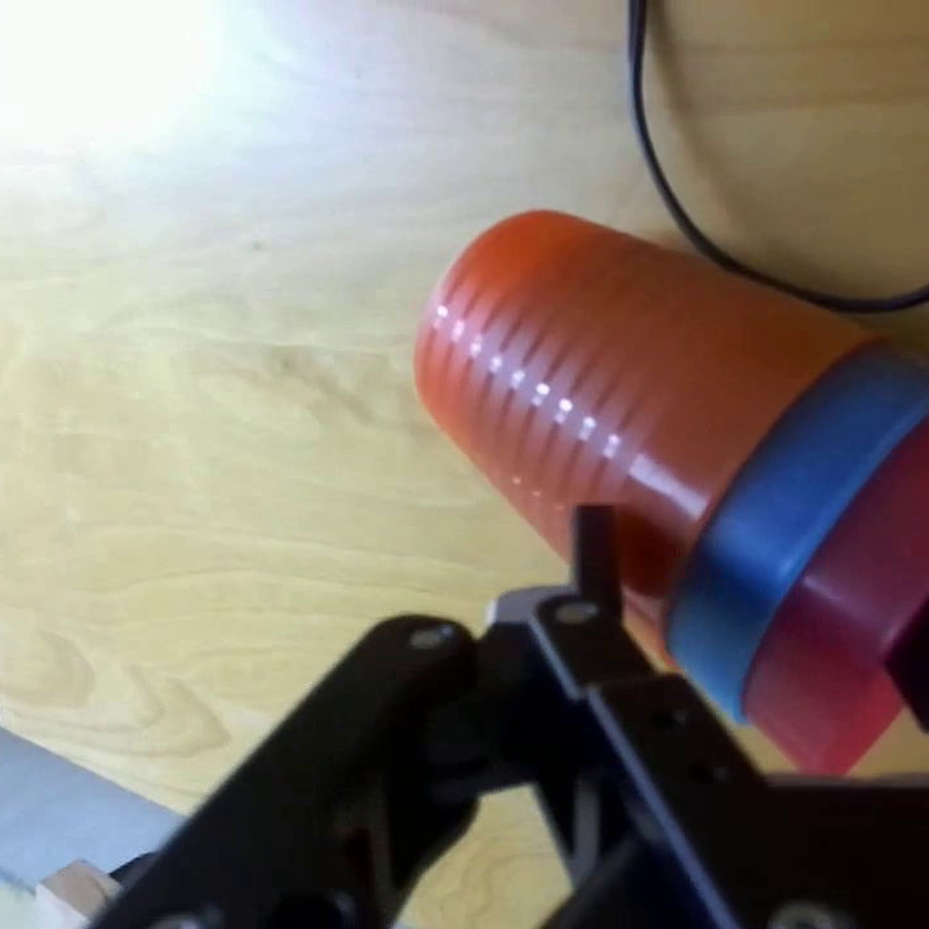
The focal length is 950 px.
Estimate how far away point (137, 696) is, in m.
0.393
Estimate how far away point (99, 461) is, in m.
0.369
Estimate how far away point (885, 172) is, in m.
0.193
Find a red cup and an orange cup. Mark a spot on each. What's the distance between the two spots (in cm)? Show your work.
Red cup: pixel (884, 555), depth ≈ 13.7 cm
Orange cup: pixel (627, 349), depth ≈ 16.8 cm
Offset across the image ≈ 4.9 cm
Depth offset = 16.8 - 13.7 = 3.1 cm
Straight-line distance = √(offset across the image² + depth offset²) = √(4.9² + 3.1²) = 5.8 cm
